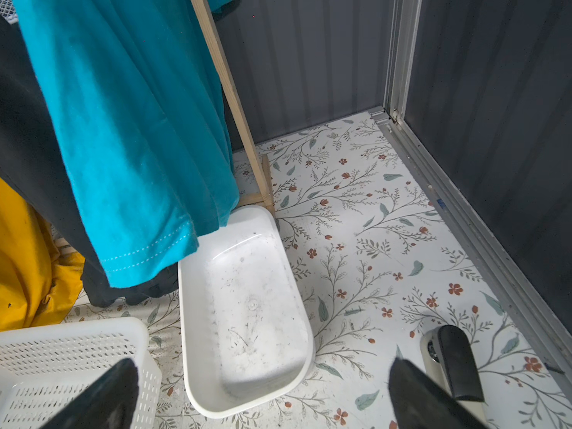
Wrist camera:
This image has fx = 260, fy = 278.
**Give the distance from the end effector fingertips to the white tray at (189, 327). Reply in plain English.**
Distance from the fingertips to the white tray at (189, 327): 29.0 cm.

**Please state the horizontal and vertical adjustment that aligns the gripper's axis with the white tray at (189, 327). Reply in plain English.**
Move 10.7 cm to the left and 18.5 cm down.

